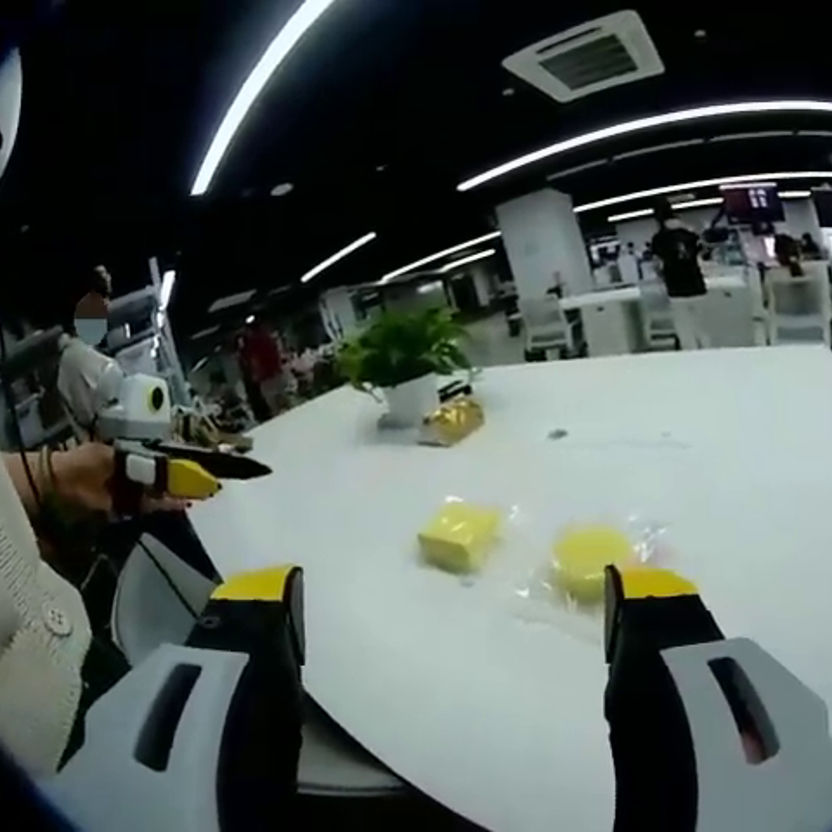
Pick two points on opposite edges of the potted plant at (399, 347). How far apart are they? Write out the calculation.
Real span ≈ 24.0 cm
Endpoints: (377, 322), (437, 389)
Span in the image = sqrt((437 - 377)^2 + (389 - 322)^2) = 90 px
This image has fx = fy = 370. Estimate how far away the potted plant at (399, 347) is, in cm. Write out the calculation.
Distance = focal length * real span / span in the image = 370 * 24.0 / 90 = 98.7 cm
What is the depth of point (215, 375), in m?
4.75
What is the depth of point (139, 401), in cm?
25.1
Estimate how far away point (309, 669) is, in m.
0.29
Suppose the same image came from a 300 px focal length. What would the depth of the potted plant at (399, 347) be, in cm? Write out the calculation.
Distance = focal length * real span / span in the image = 300 * 24.0 / 90 = 80.0 cm
